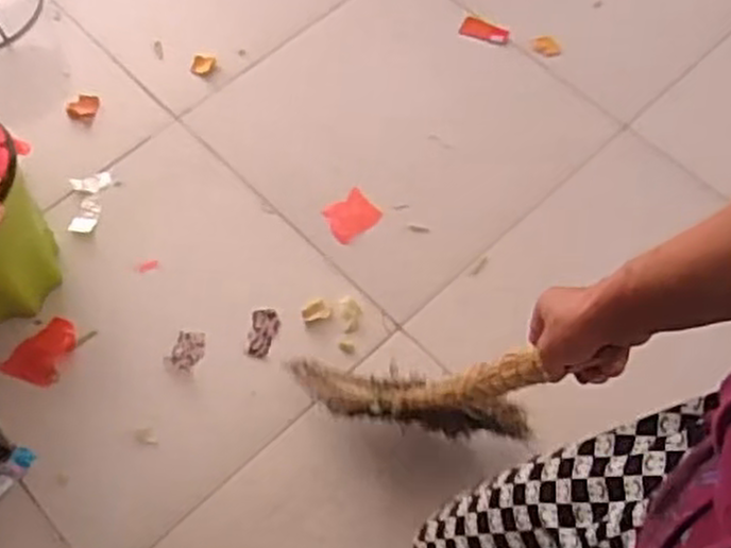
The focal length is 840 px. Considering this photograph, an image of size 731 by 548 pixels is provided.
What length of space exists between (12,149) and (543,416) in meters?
0.902

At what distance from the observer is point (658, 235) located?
155.0 centimetres

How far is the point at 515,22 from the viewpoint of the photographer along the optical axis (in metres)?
1.855

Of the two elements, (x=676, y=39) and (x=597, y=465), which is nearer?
(x=597, y=465)

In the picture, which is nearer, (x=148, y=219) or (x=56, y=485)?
(x=56, y=485)

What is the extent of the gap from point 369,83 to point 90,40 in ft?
2.022

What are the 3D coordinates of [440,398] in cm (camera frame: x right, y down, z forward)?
(9.1, 15.1, 101.2)

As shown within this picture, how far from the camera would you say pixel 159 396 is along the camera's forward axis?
139.5 centimetres

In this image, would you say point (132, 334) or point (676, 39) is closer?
point (132, 334)

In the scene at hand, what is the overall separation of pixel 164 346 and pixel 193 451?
198mm

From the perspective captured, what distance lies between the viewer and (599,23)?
1852 millimetres

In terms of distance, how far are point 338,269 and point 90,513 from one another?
58.6 centimetres

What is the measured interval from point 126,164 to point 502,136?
0.750m

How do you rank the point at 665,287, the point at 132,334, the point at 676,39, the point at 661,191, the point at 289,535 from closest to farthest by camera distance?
the point at 665,287 → the point at 289,535 → the point at 132,334 → the point at 661,191 → the point at 676,39

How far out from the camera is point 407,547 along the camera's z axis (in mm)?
1233

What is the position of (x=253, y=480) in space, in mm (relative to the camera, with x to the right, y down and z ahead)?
(-178, 327, 1323)

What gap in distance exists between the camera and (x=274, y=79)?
5.833ft

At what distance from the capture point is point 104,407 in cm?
137.6

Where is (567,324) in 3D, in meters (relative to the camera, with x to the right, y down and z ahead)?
(0.151, 0.038, 0.625)

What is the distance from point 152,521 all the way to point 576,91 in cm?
119.0

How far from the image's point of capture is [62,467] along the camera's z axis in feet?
4.342

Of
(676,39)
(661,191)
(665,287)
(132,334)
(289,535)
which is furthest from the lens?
(676,39)

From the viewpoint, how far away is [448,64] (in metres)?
1.803
